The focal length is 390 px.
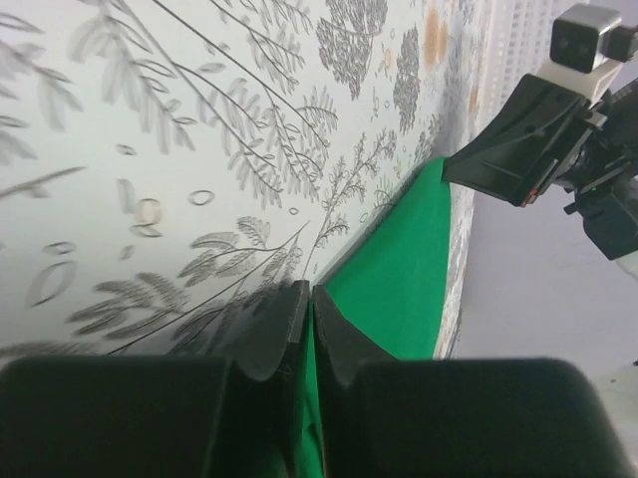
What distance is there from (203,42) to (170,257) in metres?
0.051

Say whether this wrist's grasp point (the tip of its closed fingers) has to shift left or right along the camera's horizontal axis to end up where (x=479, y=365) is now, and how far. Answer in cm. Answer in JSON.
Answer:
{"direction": "right", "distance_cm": 1.6}

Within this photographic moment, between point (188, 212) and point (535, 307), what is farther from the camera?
point (535, 307)

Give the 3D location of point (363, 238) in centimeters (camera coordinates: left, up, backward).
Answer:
(-2.9, 0.2, -21.5)

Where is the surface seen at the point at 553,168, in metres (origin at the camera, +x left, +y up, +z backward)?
(-0.213, 0.065, -0.339)

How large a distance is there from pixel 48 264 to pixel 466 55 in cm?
45.1

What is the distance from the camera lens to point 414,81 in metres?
0.252

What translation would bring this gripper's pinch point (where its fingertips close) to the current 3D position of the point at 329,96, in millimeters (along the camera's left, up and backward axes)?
(-8, 75, -2)

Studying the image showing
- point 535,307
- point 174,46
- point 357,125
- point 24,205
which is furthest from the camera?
point 535,307

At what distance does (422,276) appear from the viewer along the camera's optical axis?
0.284 metres

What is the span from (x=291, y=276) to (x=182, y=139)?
0.072m

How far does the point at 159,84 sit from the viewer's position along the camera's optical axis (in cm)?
8.2

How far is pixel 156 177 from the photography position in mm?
86

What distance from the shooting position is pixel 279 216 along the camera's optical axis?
0.134m

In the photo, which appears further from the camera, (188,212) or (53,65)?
(188,212)

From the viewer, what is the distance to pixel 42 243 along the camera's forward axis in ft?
0.218

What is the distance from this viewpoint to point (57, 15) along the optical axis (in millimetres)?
63

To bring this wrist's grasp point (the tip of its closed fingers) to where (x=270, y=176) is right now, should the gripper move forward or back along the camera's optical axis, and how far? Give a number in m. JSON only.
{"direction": "back", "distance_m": 0.025}

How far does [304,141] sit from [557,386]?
12.0 cm

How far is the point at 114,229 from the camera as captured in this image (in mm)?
79

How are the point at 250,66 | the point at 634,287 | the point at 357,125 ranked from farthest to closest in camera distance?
the point at 634,287 → the point at 357,125 → the point at 250,66

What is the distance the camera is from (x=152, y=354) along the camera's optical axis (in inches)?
3.65

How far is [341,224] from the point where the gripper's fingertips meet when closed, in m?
0.045

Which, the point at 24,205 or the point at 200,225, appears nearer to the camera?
the point at 24,205

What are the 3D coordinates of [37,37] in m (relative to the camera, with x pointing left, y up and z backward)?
(0.043, 0.032, -0.061)

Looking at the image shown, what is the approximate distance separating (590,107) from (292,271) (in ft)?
1.052
